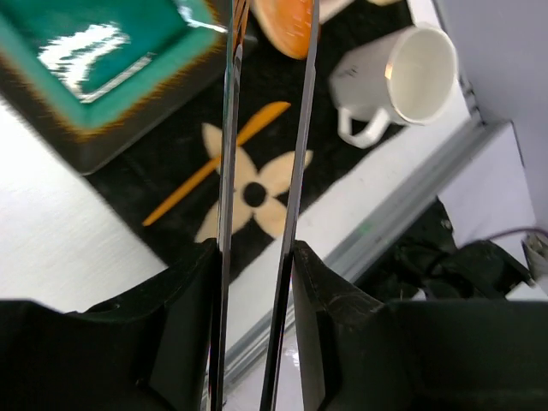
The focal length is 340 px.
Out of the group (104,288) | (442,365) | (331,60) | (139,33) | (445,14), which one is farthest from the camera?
(445,14)

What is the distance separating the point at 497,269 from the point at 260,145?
0.30 metres

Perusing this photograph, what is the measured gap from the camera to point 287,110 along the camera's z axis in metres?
0.35

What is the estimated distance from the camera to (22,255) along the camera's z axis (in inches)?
11.53

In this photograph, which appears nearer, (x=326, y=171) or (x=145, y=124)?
(x=145, y=124)

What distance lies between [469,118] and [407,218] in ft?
0.62

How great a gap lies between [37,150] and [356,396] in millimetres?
321

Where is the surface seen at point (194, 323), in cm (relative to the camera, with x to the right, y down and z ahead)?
(-2.2, 3.4, 9.9)

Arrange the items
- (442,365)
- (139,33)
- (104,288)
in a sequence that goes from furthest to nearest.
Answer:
(104,288) → (139,33) → (442,365)

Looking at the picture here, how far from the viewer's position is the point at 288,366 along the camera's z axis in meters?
0.44

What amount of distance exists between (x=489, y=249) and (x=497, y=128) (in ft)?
0.86

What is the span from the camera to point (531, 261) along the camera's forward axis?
0.65 metres

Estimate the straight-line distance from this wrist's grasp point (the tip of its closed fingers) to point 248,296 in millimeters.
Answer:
264

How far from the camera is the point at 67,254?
0.31m

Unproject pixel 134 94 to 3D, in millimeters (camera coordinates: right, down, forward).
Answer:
(-116, -100, 292)

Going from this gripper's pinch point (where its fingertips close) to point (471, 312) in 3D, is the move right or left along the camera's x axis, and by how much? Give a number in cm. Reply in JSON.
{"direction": "right", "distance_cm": 2.5}

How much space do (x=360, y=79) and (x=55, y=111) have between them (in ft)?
0.88

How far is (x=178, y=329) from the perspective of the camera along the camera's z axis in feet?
0.27

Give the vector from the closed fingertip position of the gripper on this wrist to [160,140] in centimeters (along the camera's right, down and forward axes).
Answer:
(-9.4, -8.0, 16.3)

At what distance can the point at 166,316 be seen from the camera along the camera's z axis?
74 mm

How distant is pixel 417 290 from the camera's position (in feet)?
1.51

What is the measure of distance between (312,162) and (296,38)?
13.5 centimetres

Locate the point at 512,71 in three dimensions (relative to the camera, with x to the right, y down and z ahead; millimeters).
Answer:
(357, -200, 485)

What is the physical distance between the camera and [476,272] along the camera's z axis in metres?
0.37

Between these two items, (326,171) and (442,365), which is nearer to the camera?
(442,365)

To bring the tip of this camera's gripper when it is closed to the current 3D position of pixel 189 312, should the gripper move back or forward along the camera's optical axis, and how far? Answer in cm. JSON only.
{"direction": "back", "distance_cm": 5.6}

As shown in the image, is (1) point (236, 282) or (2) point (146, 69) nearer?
(2) point (146, 69)
